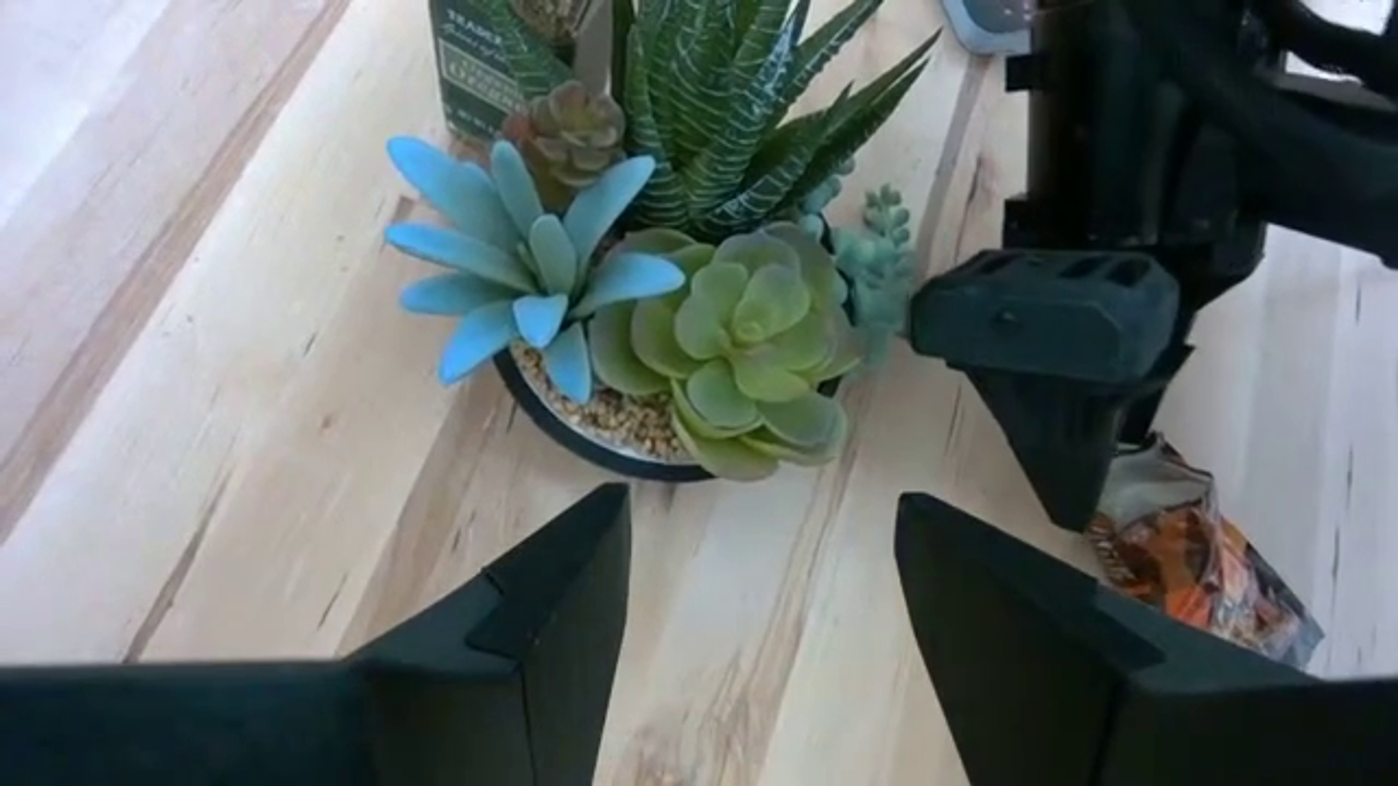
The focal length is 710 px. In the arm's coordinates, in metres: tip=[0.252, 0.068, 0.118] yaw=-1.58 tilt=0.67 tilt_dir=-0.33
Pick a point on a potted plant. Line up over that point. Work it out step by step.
Potted plant: pixel (686, 391)
Where the gripper would land: (638, 555)
Error right in the image ~ -0.003 m
Error up in the image ~ 0.032 m
Image right, in the arm's axes = (cos(yaw), sin(yaw)) = (cos(-1.58), sin(-1.58)) = (-0.009, -1.000)
Image up, in the arm's axes = (-sin(yaw), cos(yaw)) = (1.000, -0.009)
Move = error right * image right + error up * image up = -0.003 * (-0.009, -1.000) + 0.032 * (1.000, -0.009) = (0.032, 0.003) m
Goal = tip + move = (0.252, 0.068) + (0.032, 0.003) = (0.284, 0.071) m
Distance to move = sqrt(0.032**2 + 0.003**2) = 0.032 m
Lined up to begin with (within 0.02 m)? 0.032 >= 0.02, so no
